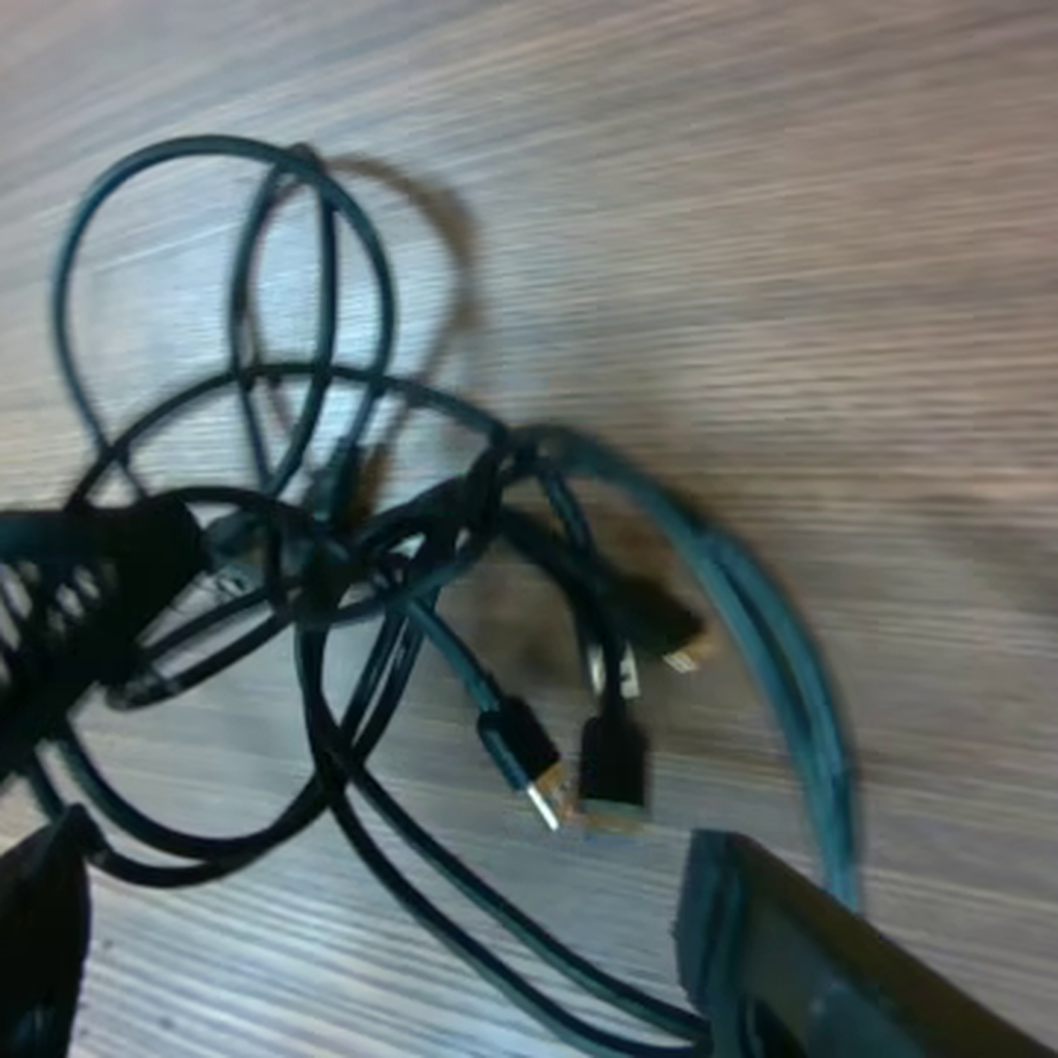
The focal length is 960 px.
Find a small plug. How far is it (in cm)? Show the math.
Pixel: (509, 730)
Edges: (497, 712), (566, 815)
Size in the image = sqrt((566 - 497)^2 + (815 - 712)^2) = 124 px
Actual size ≈ 3.5 cm
Depth = focal length * actual size / size in the image = 960 * 3.5 / 124 = 27.1 cm
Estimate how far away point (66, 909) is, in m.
0.088
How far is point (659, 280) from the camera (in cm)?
25.5
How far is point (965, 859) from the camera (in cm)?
21.7
